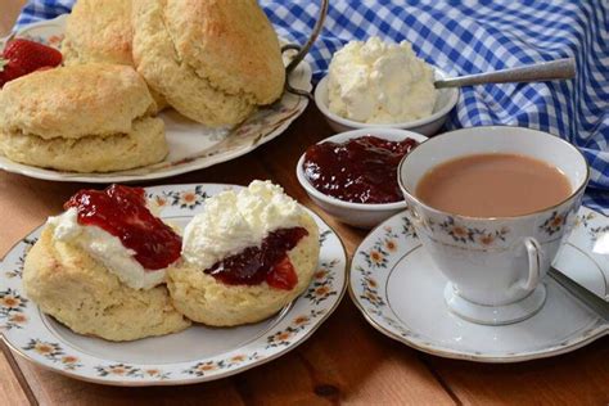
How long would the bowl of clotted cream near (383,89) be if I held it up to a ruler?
It measures roughly 8.0 cm.
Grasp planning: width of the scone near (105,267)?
Close to 7.5 cm.
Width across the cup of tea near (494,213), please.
Around 9.1 cm, I'd say.
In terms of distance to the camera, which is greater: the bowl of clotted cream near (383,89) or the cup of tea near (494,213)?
Looks like the bowl of clotted cream.
